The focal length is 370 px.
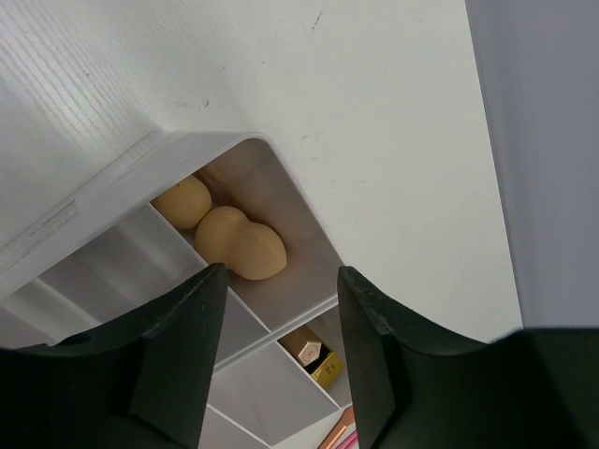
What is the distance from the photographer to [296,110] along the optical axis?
0.29 meters

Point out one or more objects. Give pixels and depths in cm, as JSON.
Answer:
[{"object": "black-gold lipstick", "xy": [316, 355], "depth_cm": 22.4}]

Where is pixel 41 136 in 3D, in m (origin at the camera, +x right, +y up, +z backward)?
(-0.143, 0.053, -0.204)

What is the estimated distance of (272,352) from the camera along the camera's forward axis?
0.20 m

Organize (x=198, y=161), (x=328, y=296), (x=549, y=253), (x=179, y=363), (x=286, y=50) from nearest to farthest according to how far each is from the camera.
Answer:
(x=179, y=363)
(x=198, y=161)
(x=328, y=296)
(x=286, y=50)
(x=549, y=253)

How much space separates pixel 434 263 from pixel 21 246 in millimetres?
429

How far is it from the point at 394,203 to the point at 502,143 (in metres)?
0.23

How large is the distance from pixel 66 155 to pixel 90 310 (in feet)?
0.33

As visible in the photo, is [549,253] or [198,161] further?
[549,253]

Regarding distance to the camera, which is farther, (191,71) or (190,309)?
(191,71)

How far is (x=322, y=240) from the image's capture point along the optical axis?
173mm

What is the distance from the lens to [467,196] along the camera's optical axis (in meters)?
0.48

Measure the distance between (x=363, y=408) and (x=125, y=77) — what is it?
0.733 feet

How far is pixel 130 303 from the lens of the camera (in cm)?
25.2

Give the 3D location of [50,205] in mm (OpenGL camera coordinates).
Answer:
(-146, 15, -215)

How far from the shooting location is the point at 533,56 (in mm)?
404

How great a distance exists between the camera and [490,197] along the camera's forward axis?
1.683ft

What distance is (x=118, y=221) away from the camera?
0.451 feet
